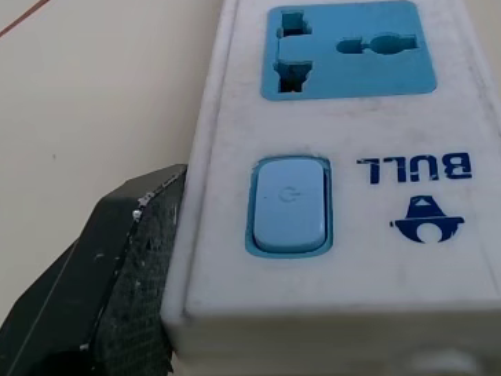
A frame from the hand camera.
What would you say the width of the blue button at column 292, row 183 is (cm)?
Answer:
1.1
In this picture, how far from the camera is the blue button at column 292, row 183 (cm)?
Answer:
8.5
